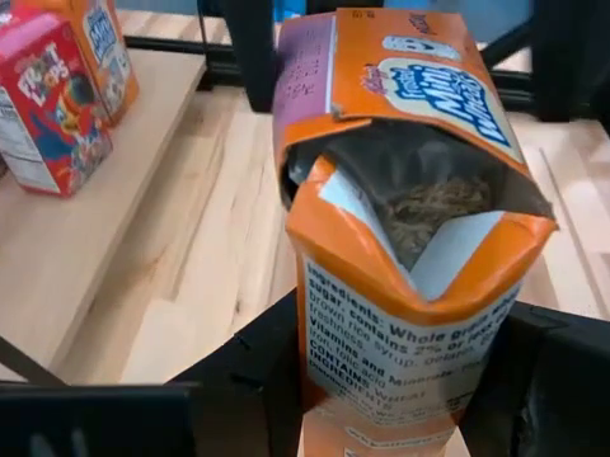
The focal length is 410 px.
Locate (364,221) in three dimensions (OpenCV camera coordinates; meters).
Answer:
(0.009, -0.001, 0.061)

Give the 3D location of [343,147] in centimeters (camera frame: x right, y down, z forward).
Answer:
(0.6, -1.3, 6.6)

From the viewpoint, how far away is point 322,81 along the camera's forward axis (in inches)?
3.02

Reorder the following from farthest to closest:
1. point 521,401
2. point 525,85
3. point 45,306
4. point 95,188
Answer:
point 525,85 > point 95,188 > point 45,306 > point 521,401

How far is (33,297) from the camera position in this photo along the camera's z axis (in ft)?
0.98

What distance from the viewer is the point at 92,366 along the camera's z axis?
31.7 cm

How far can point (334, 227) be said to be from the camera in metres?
0.06

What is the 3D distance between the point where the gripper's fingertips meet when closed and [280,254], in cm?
28.7

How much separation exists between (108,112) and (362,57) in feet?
1.25

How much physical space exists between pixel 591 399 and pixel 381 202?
3.7cm

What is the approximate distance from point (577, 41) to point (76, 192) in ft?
1.23

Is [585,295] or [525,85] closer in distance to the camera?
[585,295]

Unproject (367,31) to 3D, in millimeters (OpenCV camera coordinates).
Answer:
(14, -43, 89)

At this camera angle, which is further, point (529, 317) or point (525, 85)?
point (525, 85)

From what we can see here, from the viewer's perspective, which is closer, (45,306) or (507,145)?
(507,145)

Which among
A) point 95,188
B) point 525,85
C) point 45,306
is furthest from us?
point 525,85

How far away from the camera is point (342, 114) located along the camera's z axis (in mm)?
68

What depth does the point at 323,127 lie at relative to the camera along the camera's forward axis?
0.07 metres

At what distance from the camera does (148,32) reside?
61.5cm

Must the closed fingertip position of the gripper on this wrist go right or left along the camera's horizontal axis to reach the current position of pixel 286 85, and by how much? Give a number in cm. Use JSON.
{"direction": "left", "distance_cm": 2.0}

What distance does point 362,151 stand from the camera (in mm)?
66

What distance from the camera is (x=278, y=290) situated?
0.37 m

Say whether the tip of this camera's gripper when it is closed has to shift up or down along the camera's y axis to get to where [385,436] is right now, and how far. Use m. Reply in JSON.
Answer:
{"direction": "down", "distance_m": 0.020}

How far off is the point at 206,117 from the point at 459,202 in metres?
0.50

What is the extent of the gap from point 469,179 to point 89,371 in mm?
334

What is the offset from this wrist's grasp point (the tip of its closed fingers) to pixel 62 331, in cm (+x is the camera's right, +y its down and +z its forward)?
(-18.0, 5.0, 17.7)

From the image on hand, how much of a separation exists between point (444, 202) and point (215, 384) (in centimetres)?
4.3
